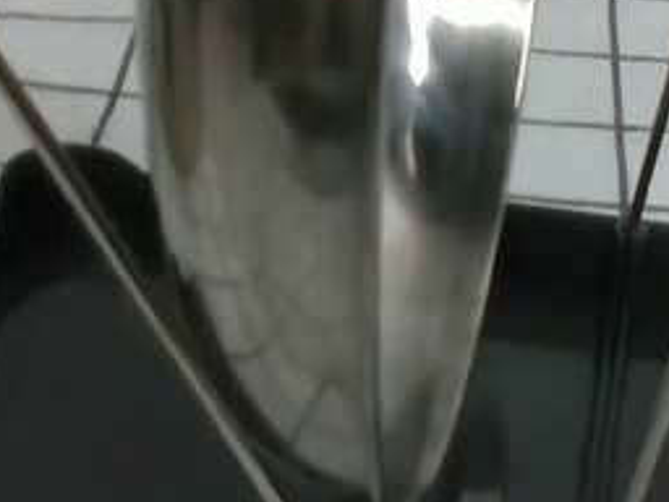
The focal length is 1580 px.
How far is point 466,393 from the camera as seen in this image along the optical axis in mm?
370

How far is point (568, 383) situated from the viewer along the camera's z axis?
37.5cm

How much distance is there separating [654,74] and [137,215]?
17.5cm

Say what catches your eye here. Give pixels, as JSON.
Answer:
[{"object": "pot lid", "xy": [346, 74]}]

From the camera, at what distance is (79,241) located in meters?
0.412

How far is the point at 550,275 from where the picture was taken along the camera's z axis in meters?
0.401

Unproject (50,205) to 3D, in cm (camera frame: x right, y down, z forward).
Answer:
(-7.2, -1.1, 41.4)

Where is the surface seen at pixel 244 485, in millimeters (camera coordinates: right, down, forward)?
(-20, 51, 346)

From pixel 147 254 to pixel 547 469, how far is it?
121 millimetres

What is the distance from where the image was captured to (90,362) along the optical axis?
0.377m

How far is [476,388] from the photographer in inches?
14.63

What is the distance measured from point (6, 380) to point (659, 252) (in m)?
0.164

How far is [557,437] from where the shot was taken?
0.360 meters

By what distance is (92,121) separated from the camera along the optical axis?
0.463 m

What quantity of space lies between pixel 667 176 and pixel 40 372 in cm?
18.8
